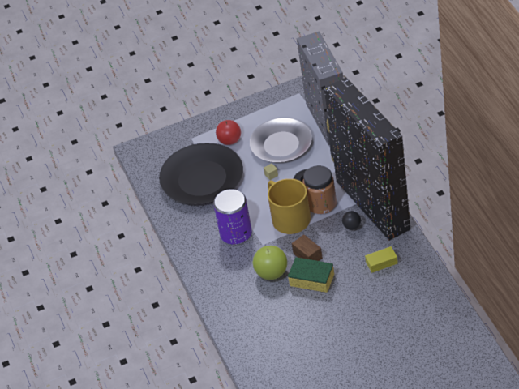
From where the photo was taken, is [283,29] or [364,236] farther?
[283,29]

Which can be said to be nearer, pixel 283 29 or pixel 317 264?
pixel 317 264

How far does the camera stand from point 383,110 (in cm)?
554.2

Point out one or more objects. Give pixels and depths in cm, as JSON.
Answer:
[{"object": "can", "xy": [233, 216], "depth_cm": 388.2}, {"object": "block", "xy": [381, 259], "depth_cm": 383.9}]

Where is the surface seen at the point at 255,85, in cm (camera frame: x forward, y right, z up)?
(569.6, -1.4, 35.3)

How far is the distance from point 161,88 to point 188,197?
1724 mm

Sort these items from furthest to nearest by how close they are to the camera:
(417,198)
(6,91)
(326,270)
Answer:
1. (6,91)
2. (417,198)
3. (326,270)

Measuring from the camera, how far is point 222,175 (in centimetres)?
410.3

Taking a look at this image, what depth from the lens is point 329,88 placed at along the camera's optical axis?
12.564 ft

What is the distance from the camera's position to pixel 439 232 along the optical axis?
5160 millimetres

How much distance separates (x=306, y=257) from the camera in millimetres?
3865

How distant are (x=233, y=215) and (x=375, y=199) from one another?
31.4cm

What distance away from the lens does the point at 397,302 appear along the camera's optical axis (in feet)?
12.400

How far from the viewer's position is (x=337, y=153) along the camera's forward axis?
12.958 feet

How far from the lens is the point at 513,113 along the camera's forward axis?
411.2cm

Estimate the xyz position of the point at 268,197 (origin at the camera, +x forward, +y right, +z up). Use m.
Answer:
(3.918, 0.019, -0.006)

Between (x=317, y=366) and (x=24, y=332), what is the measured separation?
1.617 meters

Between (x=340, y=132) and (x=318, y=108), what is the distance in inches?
9.64
